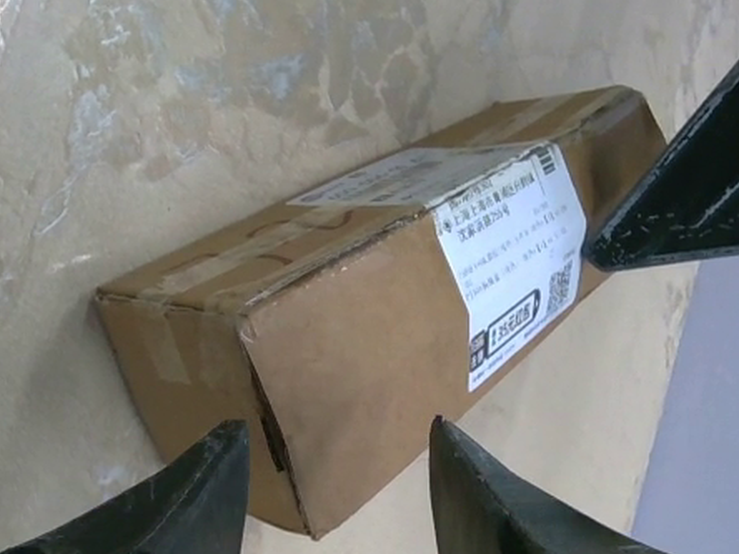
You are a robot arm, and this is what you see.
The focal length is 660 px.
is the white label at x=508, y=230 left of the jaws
no
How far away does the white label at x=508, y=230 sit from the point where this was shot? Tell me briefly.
Close to 8.3 inches.
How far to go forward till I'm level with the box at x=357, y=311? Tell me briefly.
Approximately 1.4 inches.
